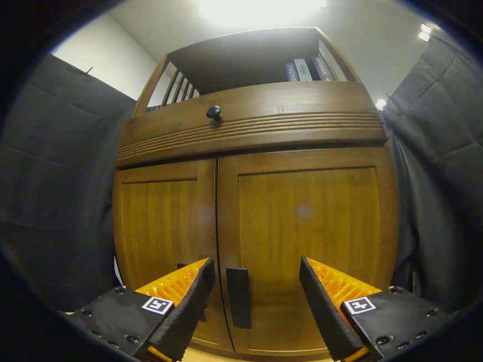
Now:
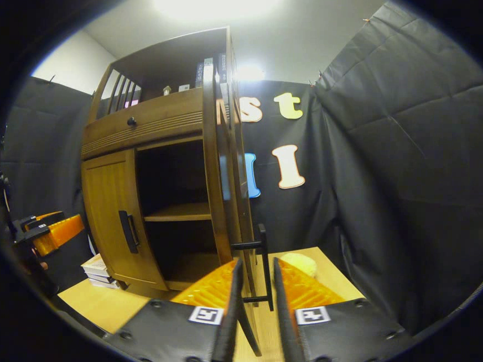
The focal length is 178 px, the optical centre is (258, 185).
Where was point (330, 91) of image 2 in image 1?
[403, 115]
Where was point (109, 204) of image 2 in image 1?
[157, 239]
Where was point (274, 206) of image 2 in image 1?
hidden
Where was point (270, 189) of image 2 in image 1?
hidden
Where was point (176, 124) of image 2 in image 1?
[302, 126]
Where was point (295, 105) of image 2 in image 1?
hidden
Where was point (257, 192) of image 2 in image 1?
hidden
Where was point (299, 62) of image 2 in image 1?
hidden
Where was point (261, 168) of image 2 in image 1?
hidden
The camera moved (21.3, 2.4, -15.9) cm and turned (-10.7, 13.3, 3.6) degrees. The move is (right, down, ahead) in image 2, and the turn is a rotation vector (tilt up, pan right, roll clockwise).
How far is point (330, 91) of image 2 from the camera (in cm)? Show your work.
In image 1: (403, 115)
Lens distortion: too large to triangulate
Depth by eye ≈ 103.1 cm
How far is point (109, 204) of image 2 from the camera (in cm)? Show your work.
In image 1: (157, 239)
Lens distortion: too large to triangulate
Depth by eye ≈ 40.6 cm
